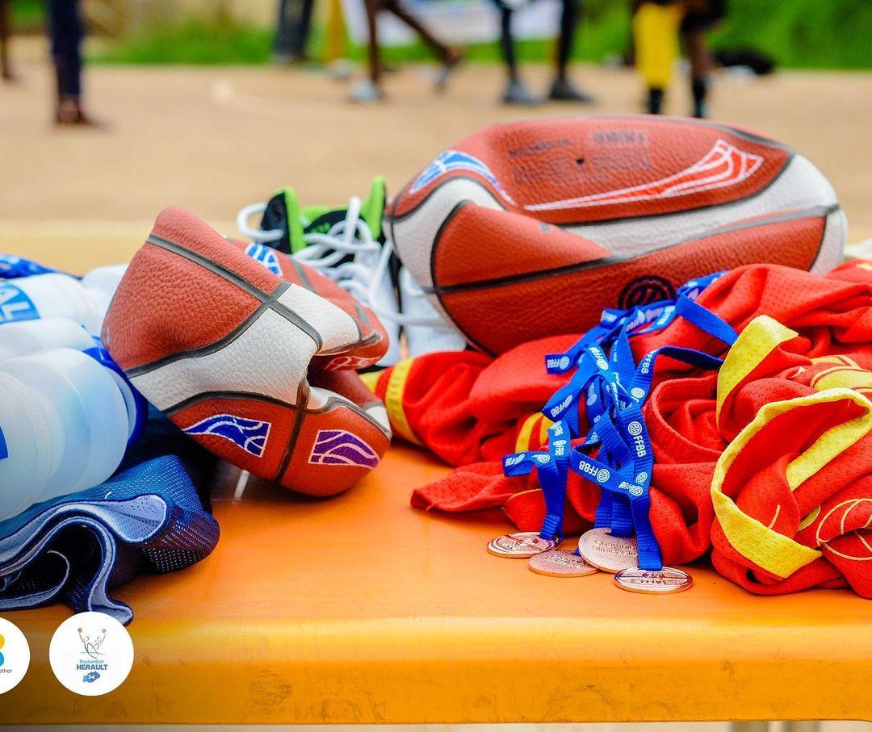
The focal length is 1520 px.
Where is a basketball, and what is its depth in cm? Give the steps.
Pixel: (603, 219)
Endpoints: (394, 244), (834, 192)
Size in pixels = √((834 − 394)² + (244 − 192)²) = 443 px
Real size ≈ 30.7 cm
Distance from the camera = focal length × real size ÷ size in pixels = 1520 × 30.7 ÷ 443 = 105.3 cm
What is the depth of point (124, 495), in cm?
86.8
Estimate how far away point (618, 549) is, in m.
0.886
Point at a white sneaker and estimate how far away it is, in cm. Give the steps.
Pixel: (355, 264)
Endpoints: (273, 196), (461, 349)
Size in pixels = √((461 − 273)² + (349 − 196)²) = 242 px
Real size ≈ 19.1 cm
Distance from the camera = focal length × real size ÷ size in pixels = 1520 × 19.1 ÷ 242 = 120.0 cm
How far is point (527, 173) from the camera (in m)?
1.078
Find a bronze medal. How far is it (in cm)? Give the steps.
Pixel: (654, 580)
Endpoints: (614, 579), (693, 581)
Size in pixels = √((693 − 614)² + (581 − 579)²) = 79 px
Real size ≈ 4.4 cm
Distance from the camera = focal length × real size ÷ size in pixels = 1520 × 4.4 ÷ 79 = 84.7 cm
